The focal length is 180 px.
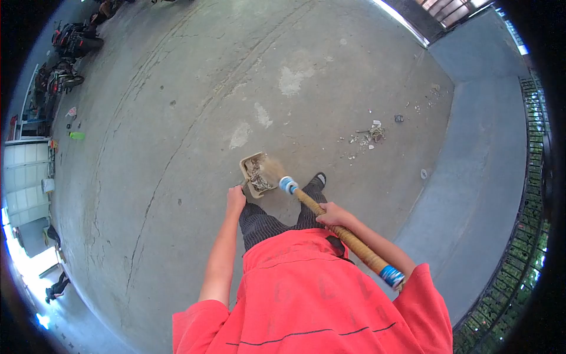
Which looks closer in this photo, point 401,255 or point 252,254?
point 401,255

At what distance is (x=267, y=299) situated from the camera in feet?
0.838

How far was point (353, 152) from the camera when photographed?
129.3 cm

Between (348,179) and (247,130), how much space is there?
33.44 inches

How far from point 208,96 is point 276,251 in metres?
1.266

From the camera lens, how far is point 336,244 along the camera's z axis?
0.465 meters

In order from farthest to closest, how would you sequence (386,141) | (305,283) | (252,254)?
(386,141) → (252,254) → (305,283)

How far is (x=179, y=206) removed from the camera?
1.333m

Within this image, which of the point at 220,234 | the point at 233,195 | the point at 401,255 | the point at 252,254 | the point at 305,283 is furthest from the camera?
the point at 233,195

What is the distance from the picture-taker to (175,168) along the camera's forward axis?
4.294 ft

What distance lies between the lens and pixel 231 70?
1230 millimetres

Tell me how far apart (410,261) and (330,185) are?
42.01 inches

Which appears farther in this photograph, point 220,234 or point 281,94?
point 281,94

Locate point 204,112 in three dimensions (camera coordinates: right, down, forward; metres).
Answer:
(-0.574, -0.507, 1.262)

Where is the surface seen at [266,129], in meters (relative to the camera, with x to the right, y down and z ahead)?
(-0.085, -0.349, 1.264)

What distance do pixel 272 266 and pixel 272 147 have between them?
99.9 cm

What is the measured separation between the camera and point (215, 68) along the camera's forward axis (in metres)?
1.217

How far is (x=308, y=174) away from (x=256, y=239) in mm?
815

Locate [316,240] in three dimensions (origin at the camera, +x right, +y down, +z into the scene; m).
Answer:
(0.104, 0.172, 0.473)

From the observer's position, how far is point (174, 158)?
1.296 m

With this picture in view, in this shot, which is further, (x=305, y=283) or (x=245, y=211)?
(x=245, y=211)

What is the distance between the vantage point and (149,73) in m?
1.199

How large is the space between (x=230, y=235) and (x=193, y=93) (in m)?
1.257
